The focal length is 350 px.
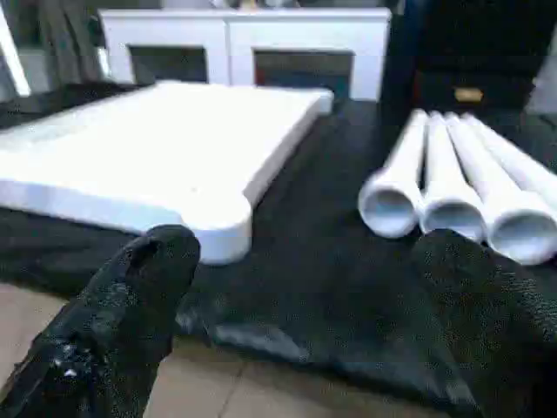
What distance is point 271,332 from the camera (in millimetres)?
249

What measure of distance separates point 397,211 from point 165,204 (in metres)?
0.233

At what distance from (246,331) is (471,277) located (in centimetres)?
19.9

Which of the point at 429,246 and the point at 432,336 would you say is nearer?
the point at 429,246

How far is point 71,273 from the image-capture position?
11.71 inches

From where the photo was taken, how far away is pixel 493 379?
0.068m

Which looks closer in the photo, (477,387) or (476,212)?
(477,387)

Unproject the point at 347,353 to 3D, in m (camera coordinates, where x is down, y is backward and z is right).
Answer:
(0.097, -0.234, 0.047)

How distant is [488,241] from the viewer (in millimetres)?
328

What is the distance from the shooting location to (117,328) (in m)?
0.062

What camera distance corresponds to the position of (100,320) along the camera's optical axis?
6.1 centimetres

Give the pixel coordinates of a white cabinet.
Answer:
(244, 43)

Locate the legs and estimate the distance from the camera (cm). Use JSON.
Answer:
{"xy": [452, 200], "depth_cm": 32.6}

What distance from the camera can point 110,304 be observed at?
0.064 metres

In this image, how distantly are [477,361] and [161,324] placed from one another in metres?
0.068

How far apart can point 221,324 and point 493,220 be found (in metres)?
0.255

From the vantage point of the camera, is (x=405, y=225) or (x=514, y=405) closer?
(x=514, y=405)

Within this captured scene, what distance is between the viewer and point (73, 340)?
0.185 ft

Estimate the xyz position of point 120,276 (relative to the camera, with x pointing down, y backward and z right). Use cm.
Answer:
(1.3, -7.0, -3.2)
